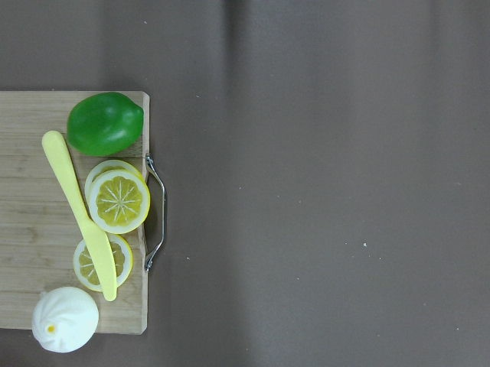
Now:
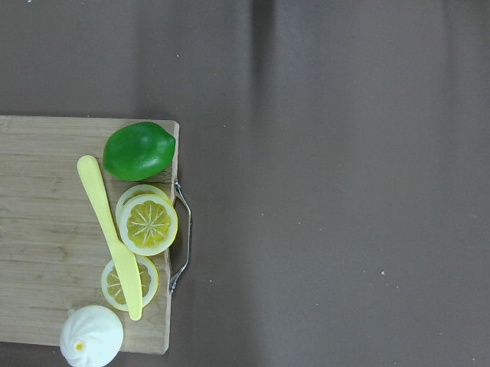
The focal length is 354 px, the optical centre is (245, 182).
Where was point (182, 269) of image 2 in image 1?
[158, 247]
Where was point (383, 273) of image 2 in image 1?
[365, 244]
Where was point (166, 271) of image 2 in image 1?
[140, 249]
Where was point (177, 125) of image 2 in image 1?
[146, 95]
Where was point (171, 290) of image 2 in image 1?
[147, 268]
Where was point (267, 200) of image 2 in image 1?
[244, 173]
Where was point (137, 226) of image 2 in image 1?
[107, 203]
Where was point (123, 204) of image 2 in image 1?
[92, 181]
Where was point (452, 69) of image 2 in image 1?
[435, 30]
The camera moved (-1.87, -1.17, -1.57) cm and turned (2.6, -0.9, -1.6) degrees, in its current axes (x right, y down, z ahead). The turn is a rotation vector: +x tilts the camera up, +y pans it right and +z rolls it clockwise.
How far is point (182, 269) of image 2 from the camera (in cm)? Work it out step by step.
Same point in image 1: (158, 247)
Lens distortion: small
Corrected for the turn = (158, 247) rotated by (-2.6, 0.9, 1.6) degrees = (161, 261)
Disparity in x = 161 - 182 = -21 px
Pixels from centre = 161 - 245 = -84 px
Depth = (focal length * move right - pixels from centre * move ahead) / disparity = (354 * (-1.87) - (-84) * (-1.57)) / (-21) = (-661.98 - 131.88) / (-21) = -793.86 / (-21) = 37.8 cm
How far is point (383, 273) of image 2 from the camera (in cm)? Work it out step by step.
Same point in image 1: (365, 244)
Lens distortion: small
Corrected for the turn = (365, 244) rotated by (-2.6, 0.9, 1.6) degrees = (370, 265)
Disparity in x = 370 - 383 = -13 px
Pixels from centre = 370 - 245 = 125 px
Depth = (focal length * move right - pixels from centre * move ahead) / disparity = (354 * (-1.87) - 125 * (-1.57)) / (-13) = (-661.98 - (-196.25)) / (-13) = -465.73 / (-13) = 35.8 cm
